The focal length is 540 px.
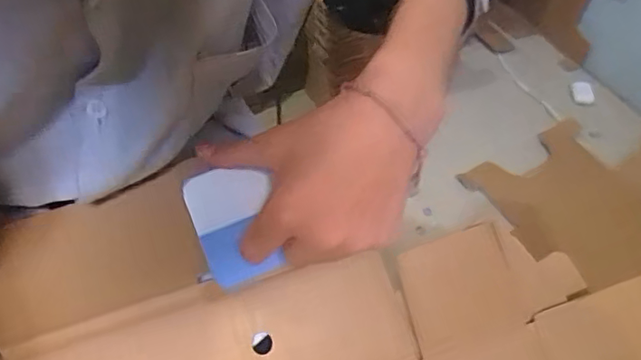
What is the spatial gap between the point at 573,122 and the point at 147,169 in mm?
978

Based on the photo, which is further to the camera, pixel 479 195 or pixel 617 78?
pixel 617 78

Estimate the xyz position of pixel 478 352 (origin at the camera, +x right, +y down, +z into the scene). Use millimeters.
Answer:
(112, 122, 384)

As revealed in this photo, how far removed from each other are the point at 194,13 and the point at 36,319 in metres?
0.230

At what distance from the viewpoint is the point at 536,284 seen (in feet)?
1.297

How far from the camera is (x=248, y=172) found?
1.118 feet

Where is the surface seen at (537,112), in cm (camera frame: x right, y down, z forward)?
(44.1, -13.7, 110.3)

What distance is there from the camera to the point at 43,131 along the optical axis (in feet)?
1.036

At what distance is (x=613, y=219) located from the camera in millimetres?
978

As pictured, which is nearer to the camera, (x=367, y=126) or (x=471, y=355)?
(x=367, y=126)

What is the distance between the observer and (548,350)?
1.262 feet

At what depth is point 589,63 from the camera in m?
1.138

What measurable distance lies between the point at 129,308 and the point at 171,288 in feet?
0.101

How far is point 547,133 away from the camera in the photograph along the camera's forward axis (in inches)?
42.25

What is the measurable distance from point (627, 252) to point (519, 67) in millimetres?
447

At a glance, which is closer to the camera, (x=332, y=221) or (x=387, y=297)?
(x=332, y=221)

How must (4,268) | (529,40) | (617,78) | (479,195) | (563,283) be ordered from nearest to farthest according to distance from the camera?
(4,268)
(563,283)
(479,195)
(617,78)
(529,40)

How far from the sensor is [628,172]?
100.9 centimetres

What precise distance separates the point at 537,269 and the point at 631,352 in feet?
0.290

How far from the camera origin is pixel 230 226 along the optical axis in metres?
0.348

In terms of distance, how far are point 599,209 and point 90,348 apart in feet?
2.992

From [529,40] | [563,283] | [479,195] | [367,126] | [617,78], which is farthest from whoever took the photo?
[529,40]

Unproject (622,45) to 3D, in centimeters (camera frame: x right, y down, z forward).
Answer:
(59.7, -26.6, 107.2)
